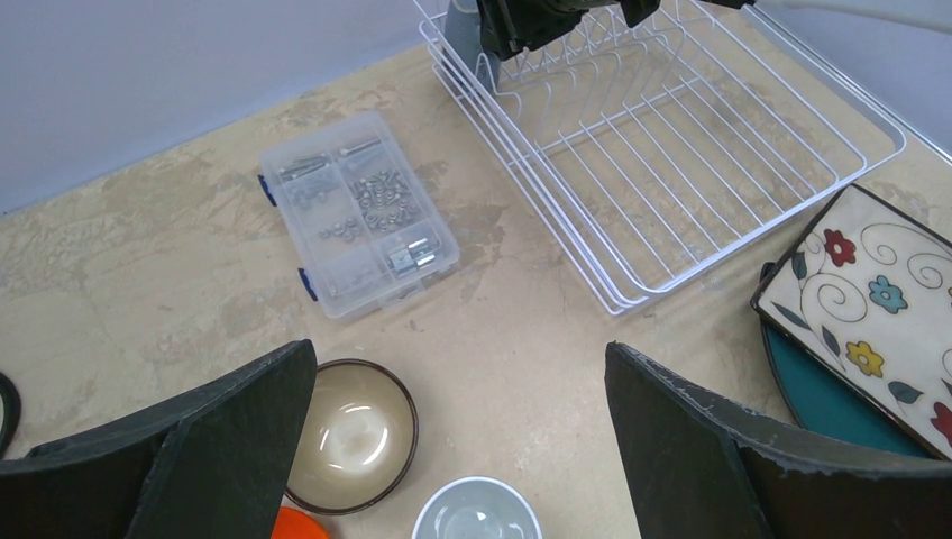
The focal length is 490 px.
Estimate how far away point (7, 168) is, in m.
0.485
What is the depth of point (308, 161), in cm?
49.8
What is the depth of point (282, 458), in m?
0.124
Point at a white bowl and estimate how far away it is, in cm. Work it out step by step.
Position in the image: (474, 510)
Endpoints: (423, 507), (530, 507)
Apparent size = 530 - 423 = 107 px
Physical size ≈ 6.7 cm
Depth = focal length × physical size / apparent size = 490 × 6.7 / 107 = 30.7 cm
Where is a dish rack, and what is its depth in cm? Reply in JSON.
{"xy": [662, 145], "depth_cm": 56.4}
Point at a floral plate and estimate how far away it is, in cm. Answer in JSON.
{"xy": [854, 292], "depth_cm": 44.2}
